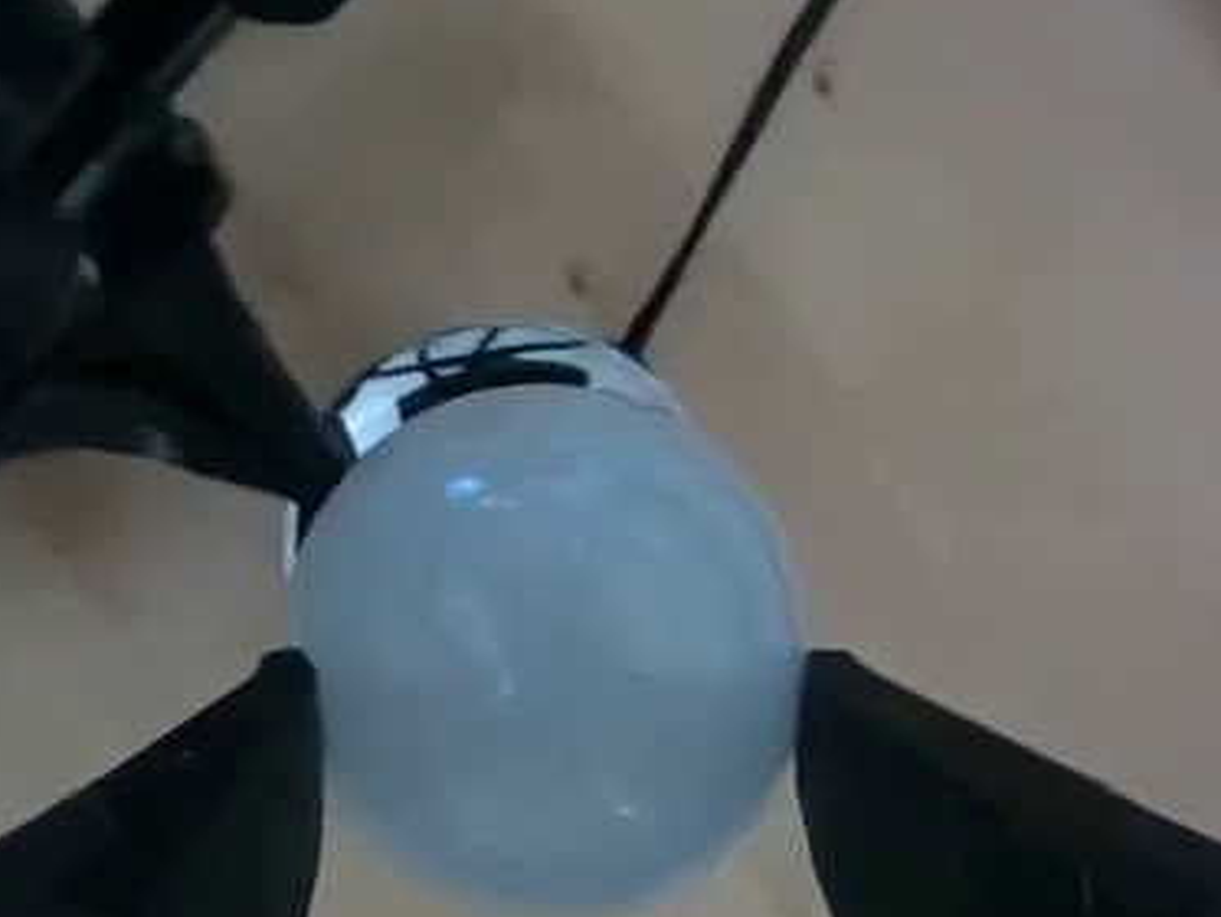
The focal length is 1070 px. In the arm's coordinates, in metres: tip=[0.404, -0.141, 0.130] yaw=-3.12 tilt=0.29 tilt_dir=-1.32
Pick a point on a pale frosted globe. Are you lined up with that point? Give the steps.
Pale frosted globe: pixel (551, 600)
Spot straight below the gripper: (557, 684)
Error right in the picture ~ -0.001 m
Error up in the picture ~ 0.010 m
Picture right, in the arm's axes = (cos(yaw), sin(yaw)) = (cos(-3.12), sin(-3.12)) = (-1.000, -0.022)
Picture up, in the arm's axes = (-sin(yaw), cos(yaw)) = (0.022, -1.000)
Move = error right * picture right + error up * picture up = -0.001 * (-1.000, -0.022) + 0.010 * (0.022, -1.000) = (0.001, -0.010) m
Goal = tip + move = (0.404, -0.141) + (0.001, -0.010) = (0.405, -0.151) m
Length of the move = sqrt(0.001**2 + (-0.010)**2) = 0.010 m
Lined up (within 0.02 m)? 0.010 < 0.02, so yes
